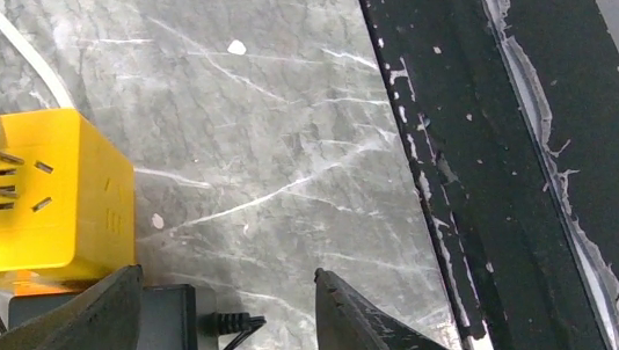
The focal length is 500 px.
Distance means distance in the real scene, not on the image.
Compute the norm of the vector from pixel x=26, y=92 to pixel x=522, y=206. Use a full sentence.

The straight-line distance between pixel x=26, y=92 and pixel x=522, y=206 is 27.6 cm.

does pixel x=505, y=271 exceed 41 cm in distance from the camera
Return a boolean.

False

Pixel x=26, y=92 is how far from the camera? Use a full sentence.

The photo places pixel x=26, y=92 at a depth of 27.5 cm.

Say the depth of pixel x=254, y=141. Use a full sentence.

In camera coordinates, pixel x=254, y=141 has a depth of 26.9 cm.

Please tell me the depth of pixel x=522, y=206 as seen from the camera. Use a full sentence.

Looking through the camera, pixel x=522, y=206 is about 26.1 cm away.

